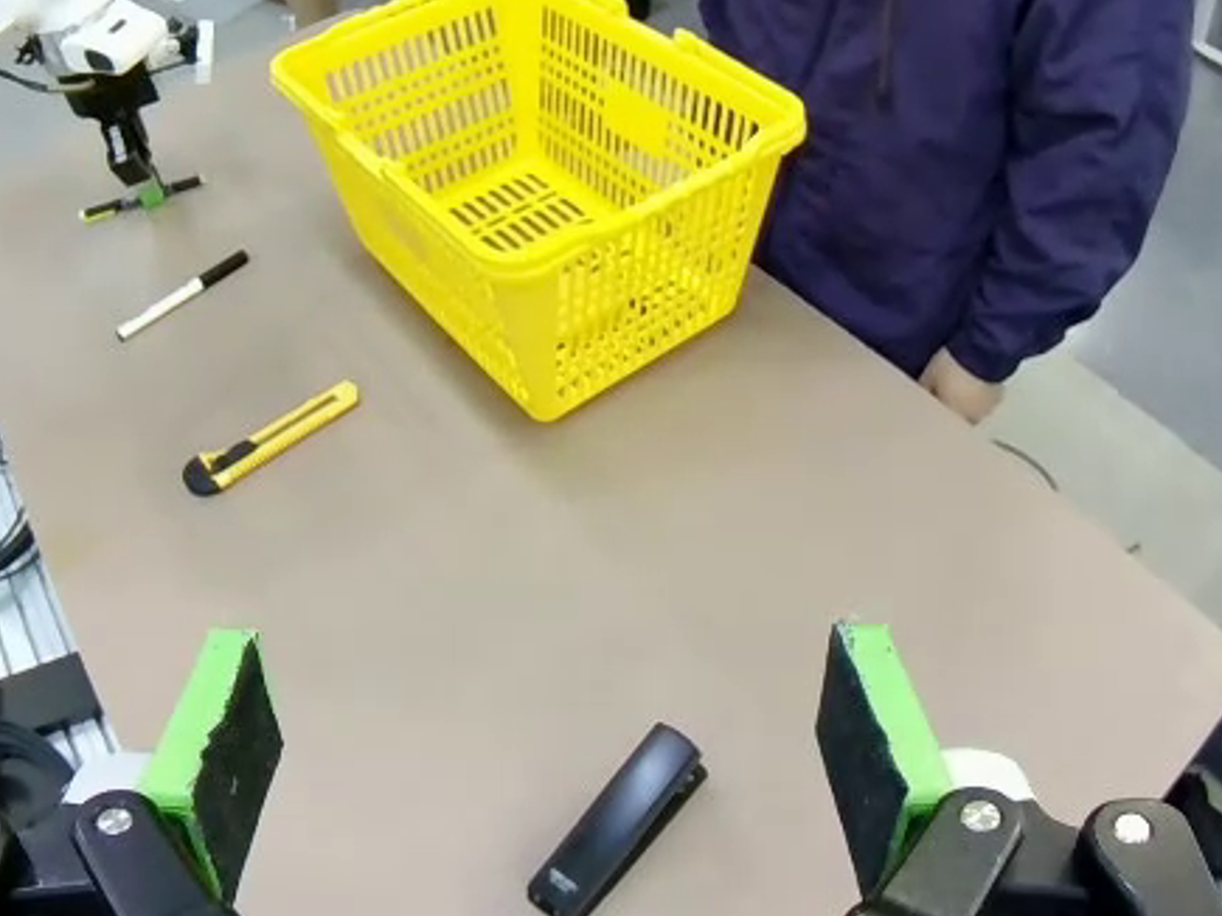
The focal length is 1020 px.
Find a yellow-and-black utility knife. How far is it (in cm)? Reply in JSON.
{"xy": [273, 439], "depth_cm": 72.5}
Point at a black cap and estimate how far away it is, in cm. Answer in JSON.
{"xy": [228, 268], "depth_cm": 87.9}
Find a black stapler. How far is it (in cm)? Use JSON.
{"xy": [619, 821], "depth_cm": 47.6}
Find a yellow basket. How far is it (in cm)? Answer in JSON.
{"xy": [537, 169], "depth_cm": 93.5}
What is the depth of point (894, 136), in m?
0.714
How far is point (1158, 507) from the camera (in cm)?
165.2
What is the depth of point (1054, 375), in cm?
190.0
